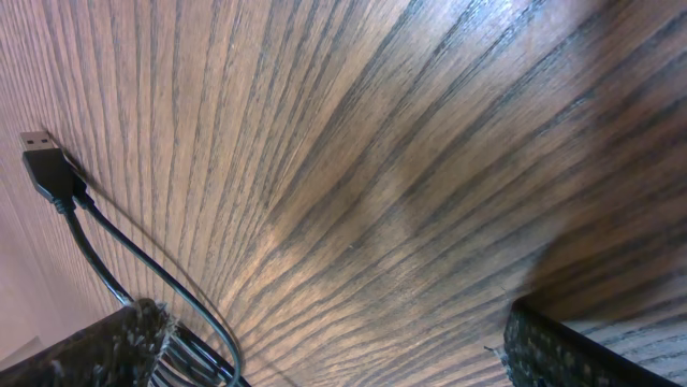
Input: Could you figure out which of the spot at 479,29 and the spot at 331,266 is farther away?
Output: the spot at 331,266
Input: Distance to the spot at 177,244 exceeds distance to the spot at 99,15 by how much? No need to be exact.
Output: 0.06 meters
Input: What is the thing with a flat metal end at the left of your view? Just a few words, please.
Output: A USB plug on a cable
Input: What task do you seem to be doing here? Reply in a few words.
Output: Possibly picking up or moving a cable
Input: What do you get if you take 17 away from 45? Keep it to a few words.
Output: 28
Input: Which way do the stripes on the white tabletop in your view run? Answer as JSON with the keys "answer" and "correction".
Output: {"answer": "mostly diagonally, from lower left to upper right", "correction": "the surface is brown with dark wood grain, not white"}
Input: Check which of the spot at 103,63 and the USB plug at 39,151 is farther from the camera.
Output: the USB plug at 39,151
